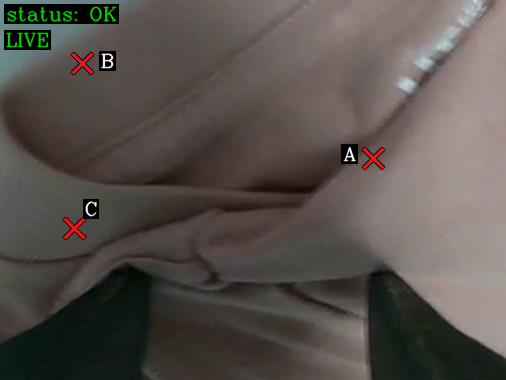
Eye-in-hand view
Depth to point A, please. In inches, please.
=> Point A sits about 5.7 inches away.
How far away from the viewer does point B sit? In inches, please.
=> Close to 5.1 inches.
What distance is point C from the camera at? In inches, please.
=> Its depth is about 5.5 inches.
